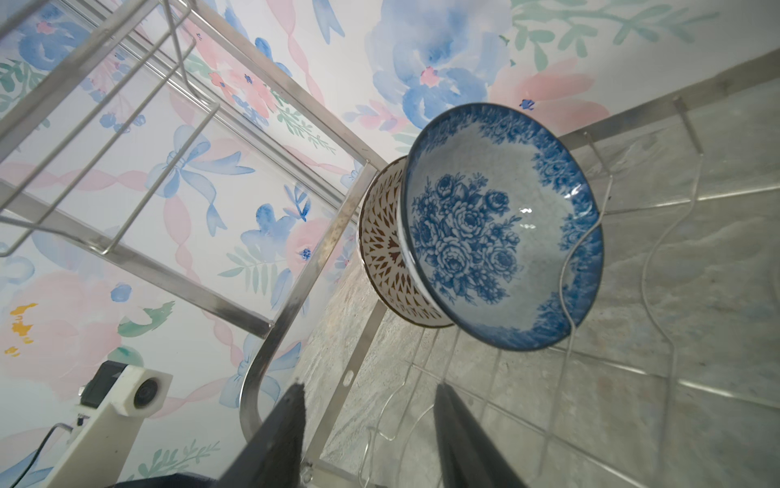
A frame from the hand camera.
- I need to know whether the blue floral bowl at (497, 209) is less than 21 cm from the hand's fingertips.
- yes
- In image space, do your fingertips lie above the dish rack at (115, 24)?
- no
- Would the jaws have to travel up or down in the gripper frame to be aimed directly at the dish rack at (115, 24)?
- up
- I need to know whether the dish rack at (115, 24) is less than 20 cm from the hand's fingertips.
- no
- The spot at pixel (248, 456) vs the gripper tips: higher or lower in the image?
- lower
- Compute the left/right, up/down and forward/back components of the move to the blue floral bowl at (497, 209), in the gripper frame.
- 7.3 cm right / 3.3 cm up / 9.3 cm forward
